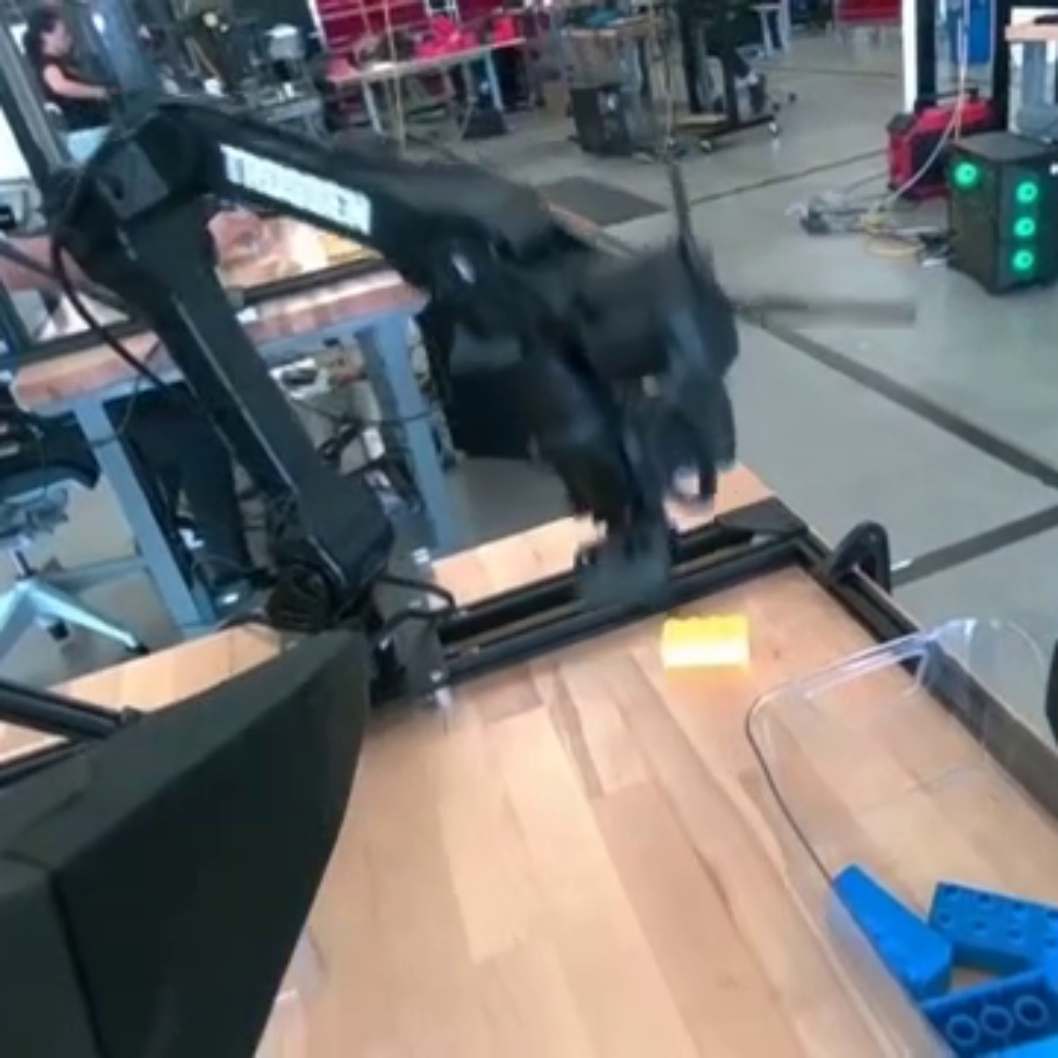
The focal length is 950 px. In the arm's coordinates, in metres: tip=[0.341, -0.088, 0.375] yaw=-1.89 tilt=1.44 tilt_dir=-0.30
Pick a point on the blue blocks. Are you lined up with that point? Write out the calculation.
Blue blocks: at (962, 956)
Spot straight below the gripper: below the image
Error right in the image ≈ 0.094 m
Error up in the image ≈ 0.219 m
Image right, in the arm's axes = (cos(yaw), sin(yaw)) = (cos(-1.89), sin(-1.89)) = (-0.314, -0.949)
Image up, in the arm's axes = (-sin(yaw), cos(yaw)) = (0.949, -0.314)
Move = error right * image right + error up * image up = 0.094 * (-0.314, -0.949) + 0.219 * (0.949, -0.314) = (0.178, -0.158) m
New position = tip + move = (0.341, -0.088) + (0.178, -0.158) = (0.519, -0.246) m
Length of the move = sqrt(0.178^2 + (-0.158)^2) = 0.238 m
Lined up (within 0.02 m)? 0.238 >= 0.02, so no
